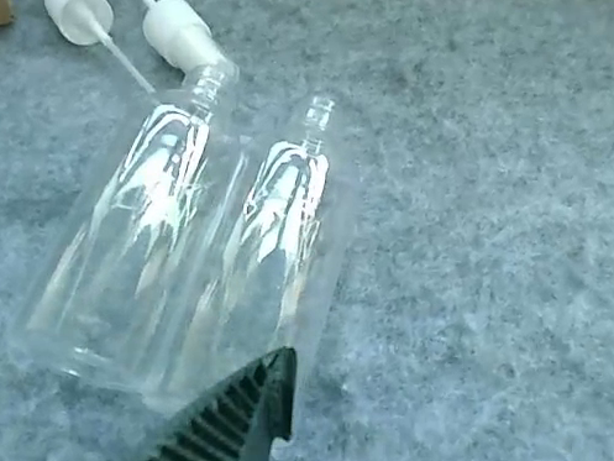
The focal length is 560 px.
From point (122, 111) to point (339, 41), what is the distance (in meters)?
0.10

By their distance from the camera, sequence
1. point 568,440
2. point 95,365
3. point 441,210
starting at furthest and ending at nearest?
1. point 441,210
2. point 95,365
3. point 568,440

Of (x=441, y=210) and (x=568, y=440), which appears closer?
(x=568, y=440)

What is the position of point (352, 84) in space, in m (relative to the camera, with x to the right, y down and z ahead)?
(0.019, -0.060, 0.232)

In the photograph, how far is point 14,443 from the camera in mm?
166

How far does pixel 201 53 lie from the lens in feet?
0.73

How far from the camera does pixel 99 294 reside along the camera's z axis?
18.0 cm

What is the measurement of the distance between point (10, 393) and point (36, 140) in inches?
3.96

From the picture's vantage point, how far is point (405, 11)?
0.833 ft

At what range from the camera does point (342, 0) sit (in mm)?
260

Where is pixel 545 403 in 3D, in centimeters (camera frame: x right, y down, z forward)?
(7.0, 5.1, 15.9)

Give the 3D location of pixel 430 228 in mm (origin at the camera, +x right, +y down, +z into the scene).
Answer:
(43, -1, 193)

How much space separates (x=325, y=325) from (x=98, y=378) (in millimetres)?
72

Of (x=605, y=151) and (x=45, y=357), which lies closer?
(x=45, y=357)

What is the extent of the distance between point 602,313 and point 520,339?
0.093 feet

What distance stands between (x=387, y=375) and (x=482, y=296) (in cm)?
4.2

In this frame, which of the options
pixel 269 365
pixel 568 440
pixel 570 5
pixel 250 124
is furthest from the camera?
pixel 570 5

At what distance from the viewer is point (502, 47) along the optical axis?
0.783 feet

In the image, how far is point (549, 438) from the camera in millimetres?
154

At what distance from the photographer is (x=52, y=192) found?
0.21 meters

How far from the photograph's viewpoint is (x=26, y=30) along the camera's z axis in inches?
10.23

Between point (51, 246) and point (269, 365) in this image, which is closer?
point (269, 365)
